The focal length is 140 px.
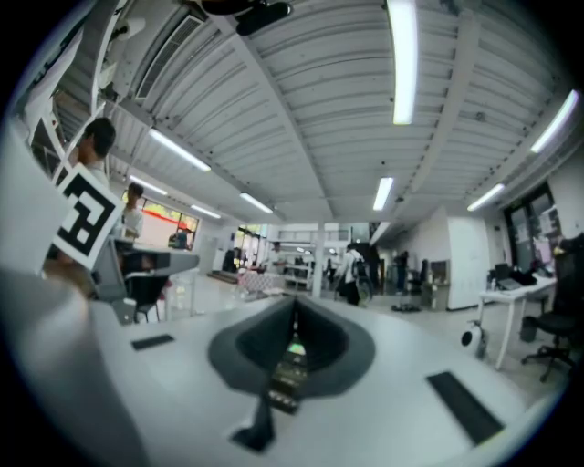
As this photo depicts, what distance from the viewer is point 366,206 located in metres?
3.893

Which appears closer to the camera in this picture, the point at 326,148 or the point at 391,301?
the point at 326,148

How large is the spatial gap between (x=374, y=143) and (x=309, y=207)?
9.329 ft

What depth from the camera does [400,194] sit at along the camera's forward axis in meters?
2.956

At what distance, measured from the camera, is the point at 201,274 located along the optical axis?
5.599 metres

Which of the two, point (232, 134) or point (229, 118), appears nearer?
point (229, 118)

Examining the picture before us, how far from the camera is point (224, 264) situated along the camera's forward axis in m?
6.770

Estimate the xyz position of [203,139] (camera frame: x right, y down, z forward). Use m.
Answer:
(-1.636, -1.611, 1.942)

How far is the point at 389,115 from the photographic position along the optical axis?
126.1 cm

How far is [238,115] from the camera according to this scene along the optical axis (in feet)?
5.093

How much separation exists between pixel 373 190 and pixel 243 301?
433.0 cm

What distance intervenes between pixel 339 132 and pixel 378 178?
1.441m

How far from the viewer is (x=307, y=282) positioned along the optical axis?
3.926m

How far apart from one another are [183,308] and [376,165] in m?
4.482

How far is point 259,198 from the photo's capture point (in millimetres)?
4191

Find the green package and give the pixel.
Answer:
(296,348)

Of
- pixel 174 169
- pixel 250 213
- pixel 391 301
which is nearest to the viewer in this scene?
pixel 174 169

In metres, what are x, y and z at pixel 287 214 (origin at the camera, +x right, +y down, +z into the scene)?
(-0.270, -0.536, 5.324)
